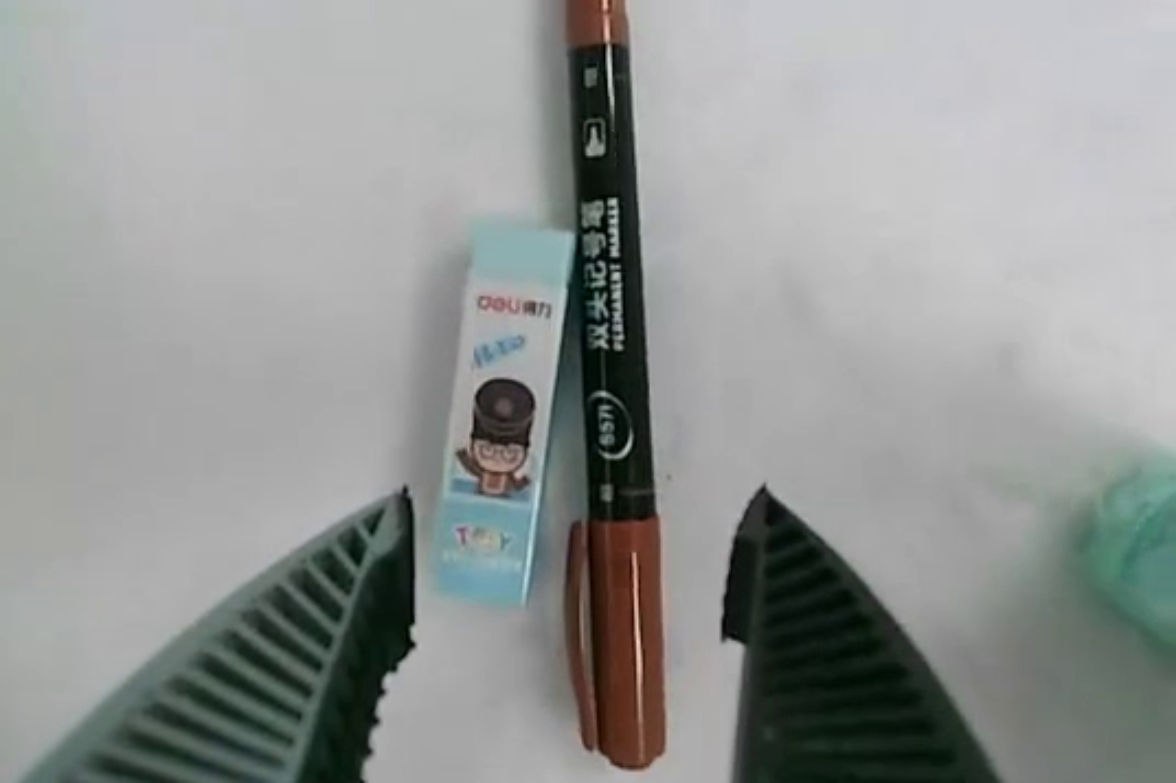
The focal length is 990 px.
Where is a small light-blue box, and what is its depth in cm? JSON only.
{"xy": [521, 270], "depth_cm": 16.0}
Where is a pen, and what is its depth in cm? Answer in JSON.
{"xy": [613, 551], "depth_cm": 16.3}
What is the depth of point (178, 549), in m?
0.180
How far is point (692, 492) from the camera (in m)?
0.171
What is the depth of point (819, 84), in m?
0.169
